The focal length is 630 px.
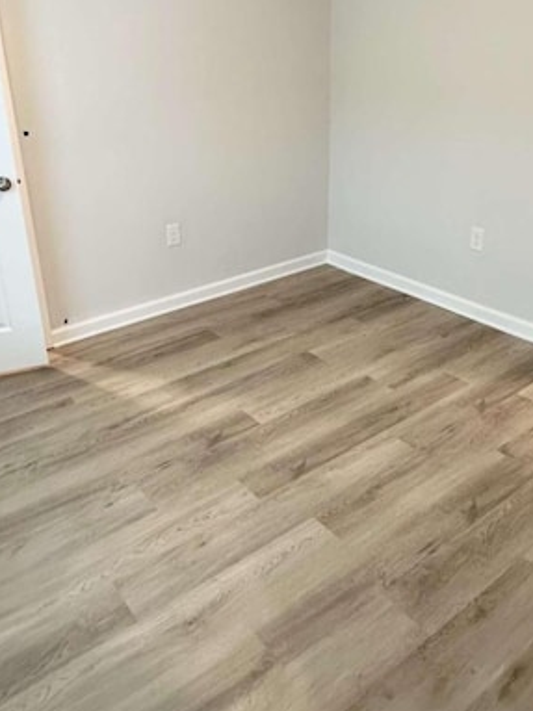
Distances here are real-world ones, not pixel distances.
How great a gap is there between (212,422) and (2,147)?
1.51 meters

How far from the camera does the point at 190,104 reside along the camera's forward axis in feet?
10.7

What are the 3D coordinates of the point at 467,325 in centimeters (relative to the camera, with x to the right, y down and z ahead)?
(109, -19, 342)

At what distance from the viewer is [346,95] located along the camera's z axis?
12.2 ft

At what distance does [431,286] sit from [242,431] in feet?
5.46

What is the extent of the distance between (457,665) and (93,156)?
2.62 meters

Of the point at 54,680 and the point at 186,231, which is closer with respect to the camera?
the point at 54,680

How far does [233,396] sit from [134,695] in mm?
1364

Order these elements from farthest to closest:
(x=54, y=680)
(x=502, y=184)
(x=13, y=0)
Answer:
(x=502, y=184) → (x=13, y=0) → (x=54, y=680)

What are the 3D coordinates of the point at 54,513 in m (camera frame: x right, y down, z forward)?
(-0.73, 0.52, 2.24)

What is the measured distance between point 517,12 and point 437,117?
654mm

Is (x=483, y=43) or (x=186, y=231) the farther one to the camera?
(x=186, y=231)

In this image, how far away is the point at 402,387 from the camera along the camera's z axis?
288 cm

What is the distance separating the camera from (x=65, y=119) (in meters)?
2.91

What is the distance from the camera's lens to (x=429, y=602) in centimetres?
190

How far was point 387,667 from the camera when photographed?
68.4 inches

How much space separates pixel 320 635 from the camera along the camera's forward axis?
1820 mm

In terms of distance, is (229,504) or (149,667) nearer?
(149,667)

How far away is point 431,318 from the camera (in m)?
3.51

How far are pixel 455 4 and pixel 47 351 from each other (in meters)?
2.71

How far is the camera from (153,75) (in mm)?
3070

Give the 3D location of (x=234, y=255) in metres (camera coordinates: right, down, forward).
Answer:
(-0.20, -0.65, 3.82)

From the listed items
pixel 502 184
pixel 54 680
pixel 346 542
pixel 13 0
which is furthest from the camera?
pixel 502 184
